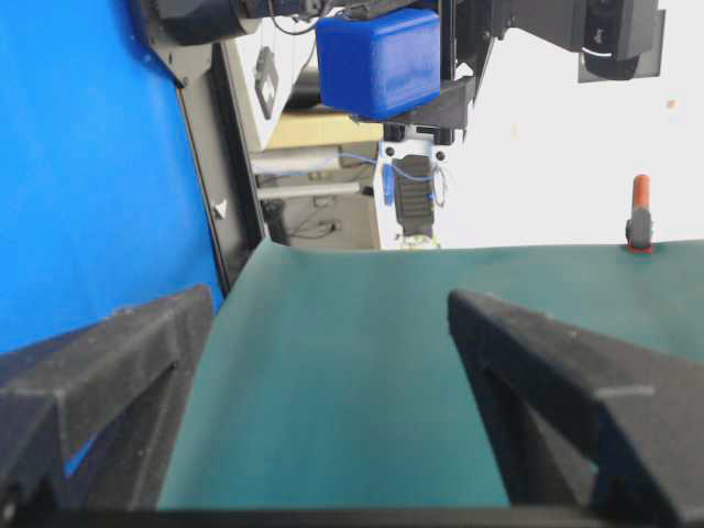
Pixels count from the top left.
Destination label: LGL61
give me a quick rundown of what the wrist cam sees Two dark gripper fingers reach in over a green surface with nothing on it between them. Past it, a blue block sits against black robot hardware at the top, with cables and equipment behind. There's a bright blue surface on the left and a white background on the right.
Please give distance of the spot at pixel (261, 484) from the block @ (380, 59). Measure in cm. Around 44.1 cm.
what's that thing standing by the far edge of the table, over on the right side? It's a small upright item with an orange-red top and a grey lower part, but I can't tell exactly what it is.
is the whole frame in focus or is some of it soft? The dark gripper fingers in the foreground look blurry, while the middle of the scene is sharper.
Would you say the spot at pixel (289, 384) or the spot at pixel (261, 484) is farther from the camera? The spot at pixel (289, 384).
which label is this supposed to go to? LGL61
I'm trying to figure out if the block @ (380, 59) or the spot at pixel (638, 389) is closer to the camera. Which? The spot at pixel (638, 389).
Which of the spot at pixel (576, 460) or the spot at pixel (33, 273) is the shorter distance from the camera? The spot at pixel (576, 460).
